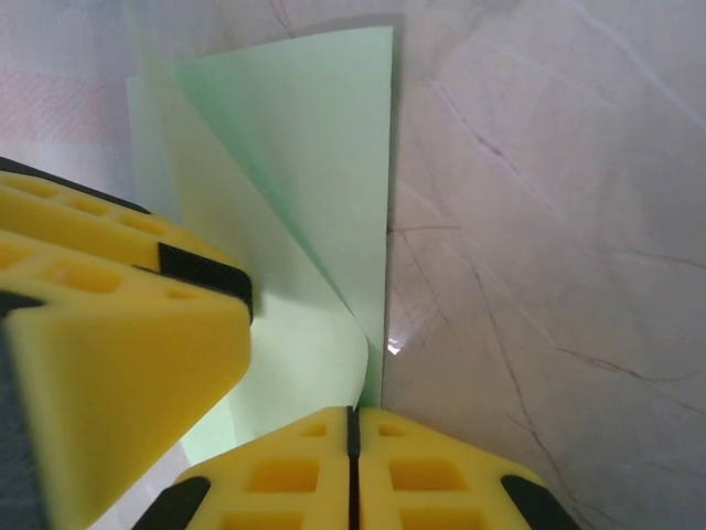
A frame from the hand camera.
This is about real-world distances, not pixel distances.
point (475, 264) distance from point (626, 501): 4 cm
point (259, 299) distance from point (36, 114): 14 cm
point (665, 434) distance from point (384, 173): 6 cm
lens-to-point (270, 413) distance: 11 cm
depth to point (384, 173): 8 cm
